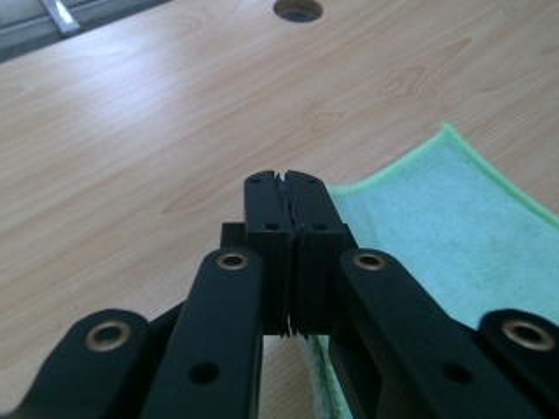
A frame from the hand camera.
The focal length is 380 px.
**closer one? the cloth seen at <481, 254> / the spot at pixel <23, 304>**
spot at pixel <23, 304>

**Compare the spot at pixel <331, 248> with the spot at pixel <30, 161>: which one is closer to the camera?**
spot at pixel <331, 248>

**I'm trying to figure out if the spot at pixel <303, 241> or the spot at pixel <526, 236> is closer to the camera. Which?**
spot at pixel <303, 241>

**Distance of the spot at pixel <276, 128> from the lens? I need it in cm.**
28.4

